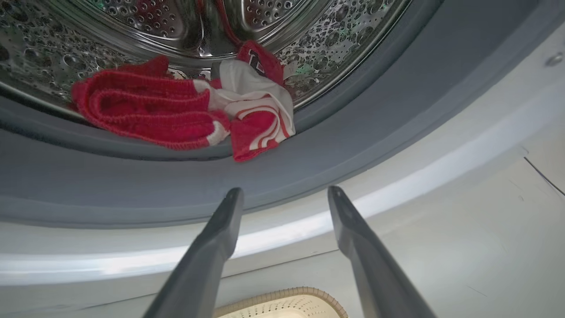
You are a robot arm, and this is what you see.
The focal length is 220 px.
(1) Please report the distance between the lens and the point at (440, 115). Use millimetres. Format: JSON
Solution: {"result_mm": 113}
(2) Checking: how far is the point at (457, 100) from my camera right now in millimetres? Format: JSON
Solution: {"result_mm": 106}
(3) From this vantage point, how far off is the point at (410, 117) in millimetres? Format: JSON
Solution: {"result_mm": 125}
